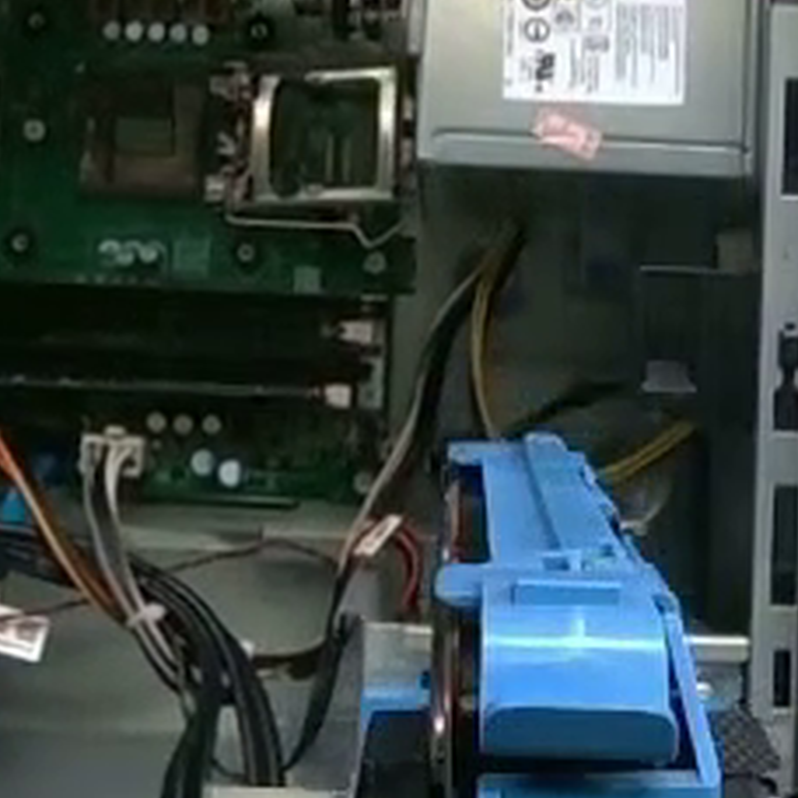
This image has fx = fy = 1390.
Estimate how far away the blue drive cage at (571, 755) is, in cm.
12.5
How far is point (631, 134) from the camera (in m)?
0.325
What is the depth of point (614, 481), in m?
0.413
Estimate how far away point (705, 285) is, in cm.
32.3
